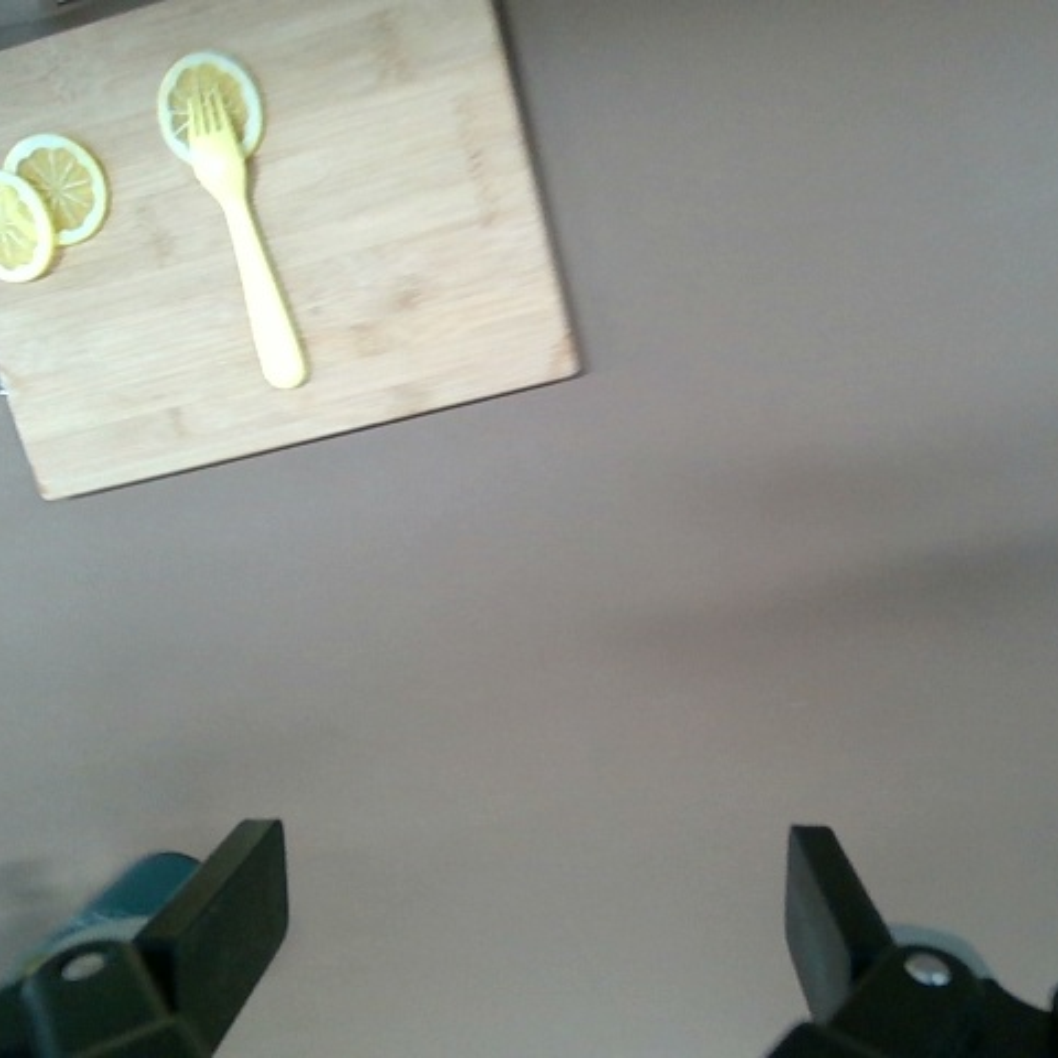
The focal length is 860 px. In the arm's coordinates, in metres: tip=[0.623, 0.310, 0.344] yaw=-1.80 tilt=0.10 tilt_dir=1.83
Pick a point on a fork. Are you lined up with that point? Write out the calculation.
Fork: pixel (217, 159)
Where the gripper would land: (632, 537)
Offset right in the image: about -0.224 m
Offset up in the image: about 0.214 m
Image right, in the arm's axes = (cos(yaw), sin(yaw)) = (cos(-1.80), sin(-1.80)) = (-0.227, -0.974)
Image up, in the arm's axes = (-sin(yaw), cos(yaw)) = (0.974, -0.227)
Move = offset right * image right + offset up * image up = -0.224 * (-0.227, -0.974) + 0.214 * (0.974, -0.227) = (0.259, 0.170) m
Goal = tip + move = (0.623, 0.310) + (0.259, 0.170) = (0.882, 0.480) m
Distance to move = sqrt(0.259^2 + 0.170^2) = 0.310 m
Lined up (within 0.02 m)? 0.310 >= 0.02, so no
